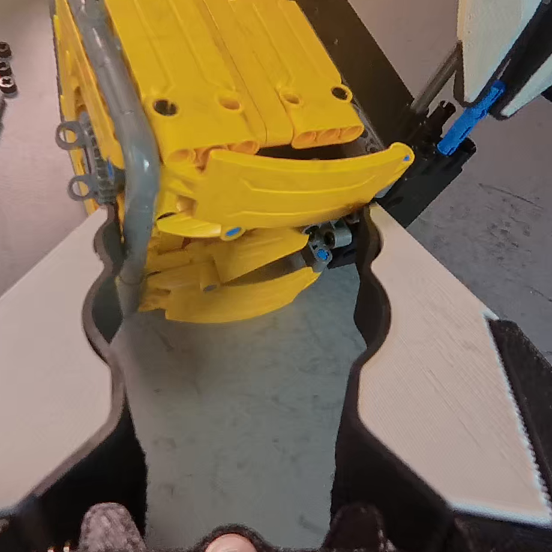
Question: Depth reading at the blue pin at x=470, y=119? I need it in centimetres.
Answer: Roughly 13.0 cm

Question: How far off is the point at x=263, y=47 from whoever took this picture? I need it in centimetres.
Answer: Roughly 13.5 cm

Question: Give the depth of the point at x=317, y=529 relative to the camera. I need it in centimetres.
Answer: Roughly 15.9 cm

Question: More than 17 cm between the camera and the scuffed grey table at x=542, y=306?
Answer: Yes

Question: Tell me the distance from the camera to the yellow brick-built model at x=211, y=119. I need it in centimetres.
Answer: Roughly 10.9 cm

Question: From the camera, how far is the point at x=398, y=244? I need it in centimetres.
Answer: Roughly 11.6 cm

